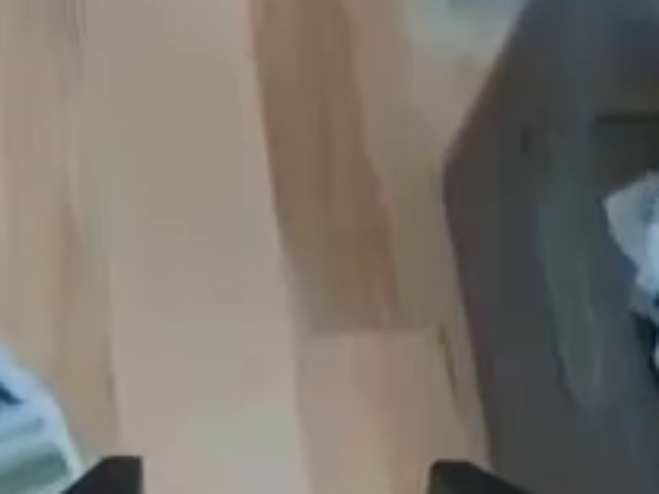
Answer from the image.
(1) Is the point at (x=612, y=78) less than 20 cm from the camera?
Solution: no
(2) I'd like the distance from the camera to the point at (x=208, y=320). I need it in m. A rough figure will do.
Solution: Around 0.25 m.
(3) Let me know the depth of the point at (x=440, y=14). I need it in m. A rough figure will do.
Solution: The camera is 0.30 m from the point at (x=440, y=14).
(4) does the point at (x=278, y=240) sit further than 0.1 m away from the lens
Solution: yes
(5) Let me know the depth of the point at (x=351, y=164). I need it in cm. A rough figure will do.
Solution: About 27 cm.
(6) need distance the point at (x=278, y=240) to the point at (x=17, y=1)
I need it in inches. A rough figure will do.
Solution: Close to 4 in.
